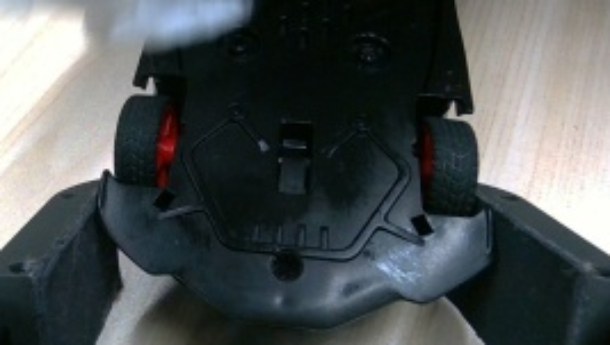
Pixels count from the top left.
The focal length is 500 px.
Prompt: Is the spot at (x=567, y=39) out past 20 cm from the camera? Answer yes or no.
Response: No

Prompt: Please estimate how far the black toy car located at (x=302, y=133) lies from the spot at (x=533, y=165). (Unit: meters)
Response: 0.073 m

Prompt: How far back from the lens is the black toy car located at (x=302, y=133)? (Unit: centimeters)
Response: 8.2 cm

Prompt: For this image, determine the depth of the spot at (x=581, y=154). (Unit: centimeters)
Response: 13.1 cm

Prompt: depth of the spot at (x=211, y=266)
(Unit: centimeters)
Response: 7.4 cm

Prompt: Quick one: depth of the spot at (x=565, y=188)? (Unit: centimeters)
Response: 12.5 cm

